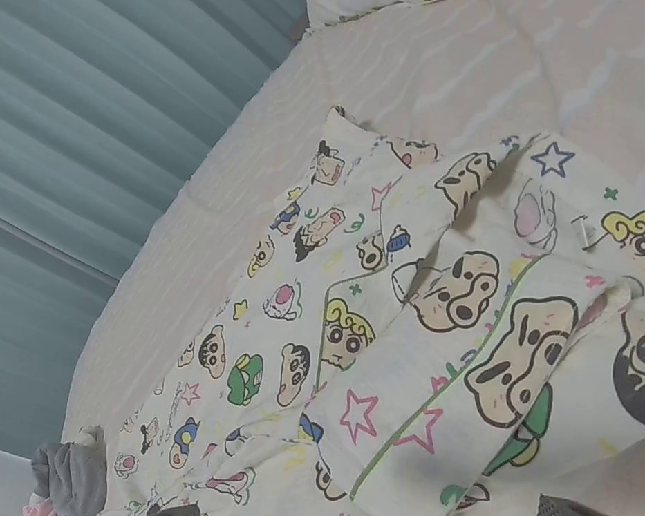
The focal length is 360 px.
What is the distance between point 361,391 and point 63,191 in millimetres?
1690

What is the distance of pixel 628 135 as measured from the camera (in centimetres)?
16.2

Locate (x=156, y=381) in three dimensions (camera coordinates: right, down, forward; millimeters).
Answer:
(-257, 179, 501)

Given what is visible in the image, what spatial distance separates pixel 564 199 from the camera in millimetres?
172

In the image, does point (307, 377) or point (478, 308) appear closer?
point (478, 308)

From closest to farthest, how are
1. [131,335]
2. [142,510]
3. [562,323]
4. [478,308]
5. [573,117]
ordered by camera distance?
1. [562,323]
2. [478,308]
3. [573,117]
4. [142,510]
5. [131,335]

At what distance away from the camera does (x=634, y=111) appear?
0.17 metres

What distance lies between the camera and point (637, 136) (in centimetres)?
15.7

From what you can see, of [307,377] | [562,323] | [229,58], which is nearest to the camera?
[562,323]

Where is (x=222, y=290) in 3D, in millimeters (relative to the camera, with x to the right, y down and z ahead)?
(-128, 39, 456)

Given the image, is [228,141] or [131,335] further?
[228,141]

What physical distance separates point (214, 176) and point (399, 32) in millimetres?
559

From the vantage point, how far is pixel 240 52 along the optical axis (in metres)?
1.40

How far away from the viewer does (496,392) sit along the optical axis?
4.72 inches

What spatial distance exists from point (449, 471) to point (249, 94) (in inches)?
63.54

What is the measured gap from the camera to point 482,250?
0.579 feet

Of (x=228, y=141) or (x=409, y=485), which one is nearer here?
(x=409, y=485)

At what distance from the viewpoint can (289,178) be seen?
1.612ft

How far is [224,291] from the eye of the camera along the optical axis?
0.45m

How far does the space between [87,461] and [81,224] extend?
1247 millimetres

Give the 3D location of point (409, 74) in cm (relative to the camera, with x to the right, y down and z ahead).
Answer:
(9.7, -22.0, 40.3)

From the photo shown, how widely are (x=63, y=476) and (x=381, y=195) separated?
2.454 feet

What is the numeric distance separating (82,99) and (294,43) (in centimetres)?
87.3
